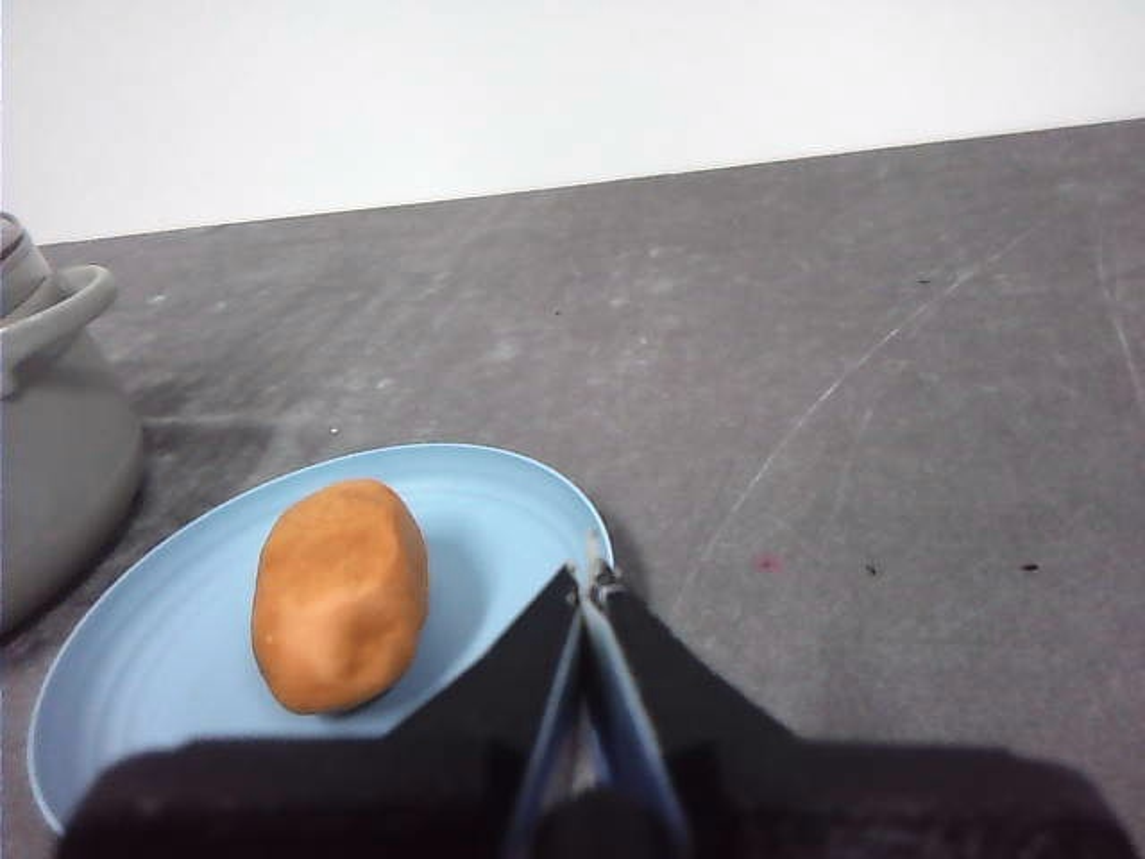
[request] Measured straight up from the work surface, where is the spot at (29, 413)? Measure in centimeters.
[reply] 8.8 centimeters
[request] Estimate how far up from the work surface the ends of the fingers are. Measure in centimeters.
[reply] 12.5 centimeters
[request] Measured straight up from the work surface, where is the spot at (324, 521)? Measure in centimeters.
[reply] 6.0 centimeters
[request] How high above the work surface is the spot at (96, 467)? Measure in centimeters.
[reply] 5.1 centimeters
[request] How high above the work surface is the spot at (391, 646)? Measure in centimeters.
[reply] 3.3 centimeters
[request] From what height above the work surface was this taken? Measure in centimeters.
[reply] 21.8 centimeters
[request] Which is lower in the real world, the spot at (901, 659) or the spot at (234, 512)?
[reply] the spot at (901, 659)
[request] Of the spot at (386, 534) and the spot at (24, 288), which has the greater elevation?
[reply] the spot at (24, 288)
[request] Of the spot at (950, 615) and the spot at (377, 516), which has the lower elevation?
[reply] the spot at (950, 615)
